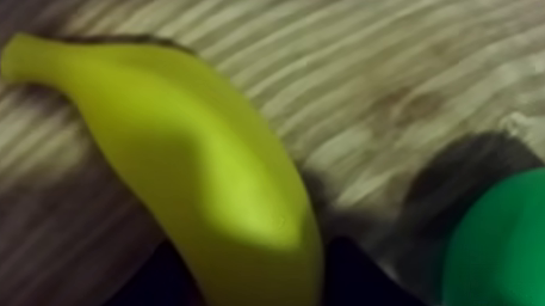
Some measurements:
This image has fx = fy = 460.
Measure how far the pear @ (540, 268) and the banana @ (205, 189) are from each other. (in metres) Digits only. 0.092
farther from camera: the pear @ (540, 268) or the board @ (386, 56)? board
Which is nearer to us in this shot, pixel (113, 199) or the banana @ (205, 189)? banana @ (205, 189)
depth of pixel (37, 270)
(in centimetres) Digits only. 12.6
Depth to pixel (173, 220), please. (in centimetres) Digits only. 10.0
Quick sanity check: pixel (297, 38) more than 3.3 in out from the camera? Yes
